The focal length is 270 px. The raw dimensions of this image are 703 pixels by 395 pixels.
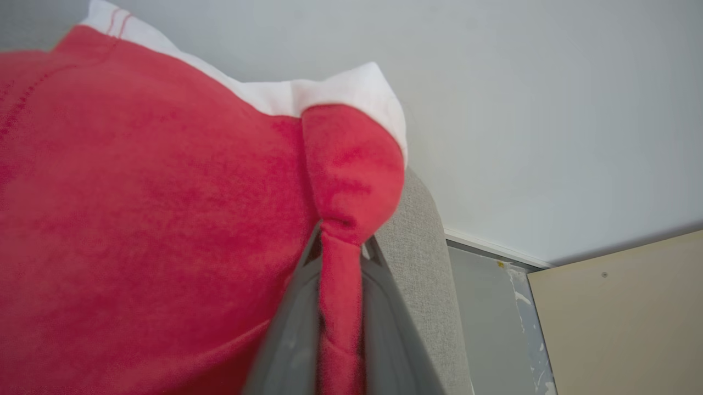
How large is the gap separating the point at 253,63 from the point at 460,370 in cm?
35.3

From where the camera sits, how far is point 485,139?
0.403m

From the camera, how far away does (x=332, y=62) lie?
0.294m

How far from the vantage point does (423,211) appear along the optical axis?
0.859 ft

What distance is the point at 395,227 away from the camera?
0.220 metres

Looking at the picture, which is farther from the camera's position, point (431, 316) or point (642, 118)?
point (642, 118)

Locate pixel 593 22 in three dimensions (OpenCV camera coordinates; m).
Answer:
(0.248, -0.199, 0.259)

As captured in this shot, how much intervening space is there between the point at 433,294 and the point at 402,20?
261mm

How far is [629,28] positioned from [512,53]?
11.7cm

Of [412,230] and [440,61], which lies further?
[440,61]

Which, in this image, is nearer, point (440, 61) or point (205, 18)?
point (205, 18)

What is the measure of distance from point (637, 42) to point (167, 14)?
48.9 centimetres

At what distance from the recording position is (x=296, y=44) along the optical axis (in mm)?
276

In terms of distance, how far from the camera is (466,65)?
0.302m

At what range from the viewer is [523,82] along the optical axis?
1.053ft

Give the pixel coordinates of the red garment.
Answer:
(154, 219)

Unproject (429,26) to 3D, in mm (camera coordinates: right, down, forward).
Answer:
(78, -193, 266)

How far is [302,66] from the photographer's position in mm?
296
